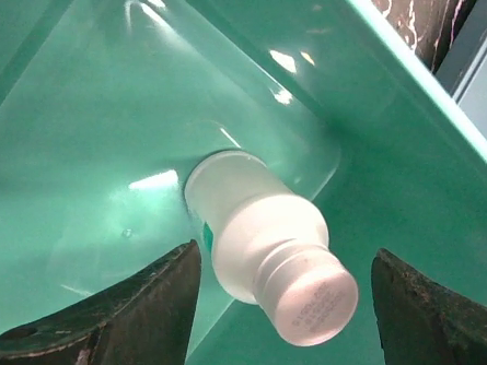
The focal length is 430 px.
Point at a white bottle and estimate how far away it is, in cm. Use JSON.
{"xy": [273, 261], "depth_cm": 12.9}
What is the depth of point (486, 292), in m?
0.147
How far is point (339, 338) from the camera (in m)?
0.184
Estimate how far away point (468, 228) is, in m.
0.150
